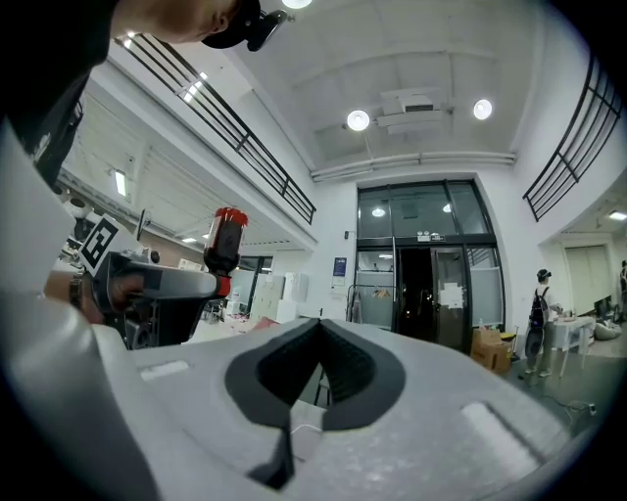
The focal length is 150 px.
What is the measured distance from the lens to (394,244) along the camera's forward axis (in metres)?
3.403

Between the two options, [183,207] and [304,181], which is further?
[304,181]

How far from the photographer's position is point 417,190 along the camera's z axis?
372.6cm

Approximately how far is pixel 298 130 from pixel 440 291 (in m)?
5.550

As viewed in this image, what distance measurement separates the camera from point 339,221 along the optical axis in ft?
13.209

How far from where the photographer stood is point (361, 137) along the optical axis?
4.030 m

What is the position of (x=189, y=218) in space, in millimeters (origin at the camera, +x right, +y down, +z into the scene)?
(-3738, -773, 3456)

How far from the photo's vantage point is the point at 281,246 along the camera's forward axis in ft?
14.715

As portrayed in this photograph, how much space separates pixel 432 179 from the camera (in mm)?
3518

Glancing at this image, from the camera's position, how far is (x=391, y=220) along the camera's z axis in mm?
3730

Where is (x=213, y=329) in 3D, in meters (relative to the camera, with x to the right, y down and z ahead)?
(-2.987, 2.384, 3.336)

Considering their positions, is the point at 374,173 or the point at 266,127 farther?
the point at 374,173

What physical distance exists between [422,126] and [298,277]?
5014mm

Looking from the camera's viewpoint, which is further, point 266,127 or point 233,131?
point 266,127

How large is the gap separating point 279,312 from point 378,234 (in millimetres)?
3175

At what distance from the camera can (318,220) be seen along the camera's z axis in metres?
4.311

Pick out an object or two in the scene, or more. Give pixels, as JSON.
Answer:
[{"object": "bottle", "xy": [228, 241]}]

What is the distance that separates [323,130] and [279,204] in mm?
3326
